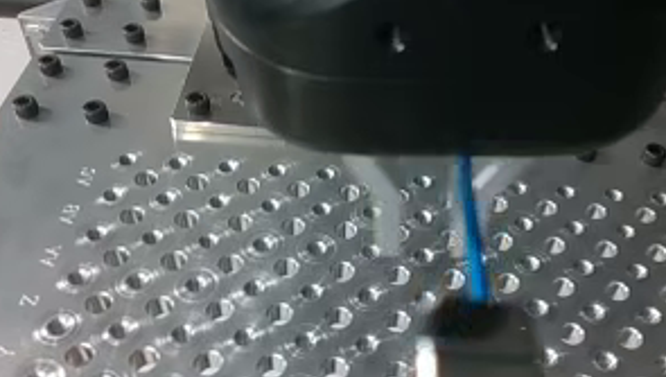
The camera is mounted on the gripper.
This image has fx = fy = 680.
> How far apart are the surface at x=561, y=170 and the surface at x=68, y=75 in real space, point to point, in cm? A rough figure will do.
22 cm.
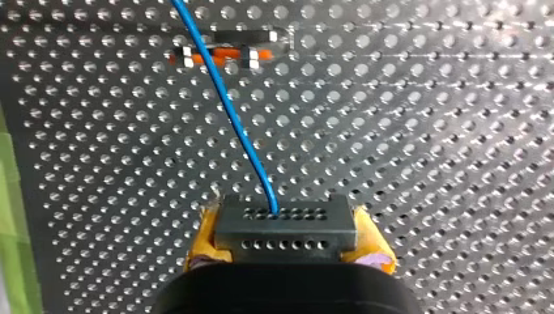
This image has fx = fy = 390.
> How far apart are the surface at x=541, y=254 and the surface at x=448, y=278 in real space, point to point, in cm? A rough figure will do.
7 cm.
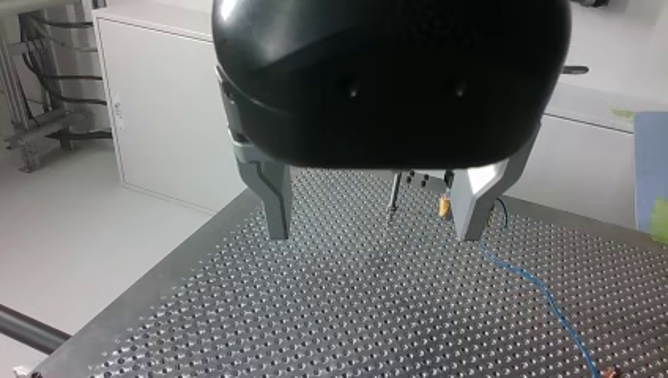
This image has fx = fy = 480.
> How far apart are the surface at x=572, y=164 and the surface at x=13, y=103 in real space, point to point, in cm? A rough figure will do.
217 cm.
